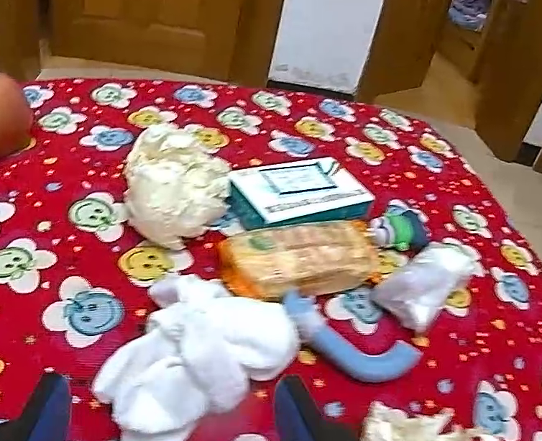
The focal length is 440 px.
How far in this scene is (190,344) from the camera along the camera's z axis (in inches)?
6.41

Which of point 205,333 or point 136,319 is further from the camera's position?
point 136,319

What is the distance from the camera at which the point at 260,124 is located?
37.4 centimetres

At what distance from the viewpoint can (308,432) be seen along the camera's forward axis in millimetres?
89

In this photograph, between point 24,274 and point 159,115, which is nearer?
point 24,274

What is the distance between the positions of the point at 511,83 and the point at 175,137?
223.8 centimetres

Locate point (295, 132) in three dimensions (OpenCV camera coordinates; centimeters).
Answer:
(2.2, -7.6, 37.8)

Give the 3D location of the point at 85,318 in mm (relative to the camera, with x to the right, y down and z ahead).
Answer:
(-86, 46, 191)

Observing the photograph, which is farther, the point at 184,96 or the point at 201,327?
the point at 184,96

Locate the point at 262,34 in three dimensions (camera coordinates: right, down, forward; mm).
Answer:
(-5, -649, 1454)

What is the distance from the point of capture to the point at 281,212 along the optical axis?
0.253 meters

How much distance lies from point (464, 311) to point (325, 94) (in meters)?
1.487

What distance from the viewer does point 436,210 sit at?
1.135ft

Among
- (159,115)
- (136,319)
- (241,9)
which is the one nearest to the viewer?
(136,319)

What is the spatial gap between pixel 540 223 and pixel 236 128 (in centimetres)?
177.1

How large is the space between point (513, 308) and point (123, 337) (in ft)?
0.861

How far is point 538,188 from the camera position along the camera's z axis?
191.1 cm

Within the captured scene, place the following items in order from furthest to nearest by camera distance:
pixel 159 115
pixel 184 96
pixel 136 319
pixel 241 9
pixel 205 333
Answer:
pixel 241 9 → pixel 184 96 → pixel 159 115 → pixel 136 319 → pixel 205 333

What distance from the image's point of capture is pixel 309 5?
1.399 metres

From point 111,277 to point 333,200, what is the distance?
142 millimetres

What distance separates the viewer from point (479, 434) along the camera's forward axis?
0.198m

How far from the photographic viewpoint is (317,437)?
87 mm

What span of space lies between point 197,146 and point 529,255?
0.960ft
